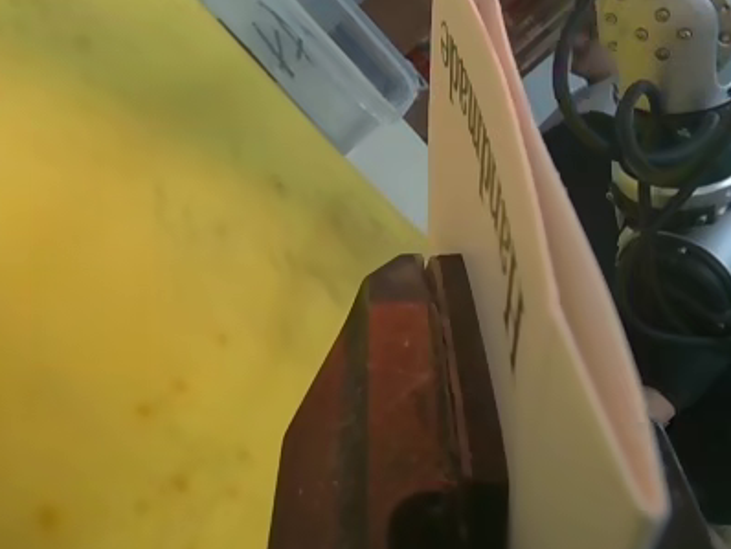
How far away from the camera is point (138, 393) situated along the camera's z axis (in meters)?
0.22

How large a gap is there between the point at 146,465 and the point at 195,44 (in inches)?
10.48

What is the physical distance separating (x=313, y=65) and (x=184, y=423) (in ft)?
0.96

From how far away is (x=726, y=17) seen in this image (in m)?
0.28

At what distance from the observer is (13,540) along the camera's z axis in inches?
6.74

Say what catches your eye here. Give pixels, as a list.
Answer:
- clear plastic box [278,0]

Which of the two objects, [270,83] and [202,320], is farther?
[270,83]

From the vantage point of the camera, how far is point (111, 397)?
0.21m

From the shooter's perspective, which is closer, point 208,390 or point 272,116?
point 208,390

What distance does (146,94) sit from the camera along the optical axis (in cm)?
33.1

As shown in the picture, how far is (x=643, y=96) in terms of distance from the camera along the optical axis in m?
0.31

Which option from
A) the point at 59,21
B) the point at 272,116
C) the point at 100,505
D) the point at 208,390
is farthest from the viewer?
the point at 272,116

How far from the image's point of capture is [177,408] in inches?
9.12

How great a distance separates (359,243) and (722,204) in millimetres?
185

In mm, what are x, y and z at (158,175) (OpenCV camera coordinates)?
(-85, -41, 300)

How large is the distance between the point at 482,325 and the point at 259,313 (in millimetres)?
232

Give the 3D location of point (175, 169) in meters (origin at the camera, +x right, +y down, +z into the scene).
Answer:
(-0.081, -0.045, 0.311)

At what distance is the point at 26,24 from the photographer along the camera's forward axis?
29.3 cm
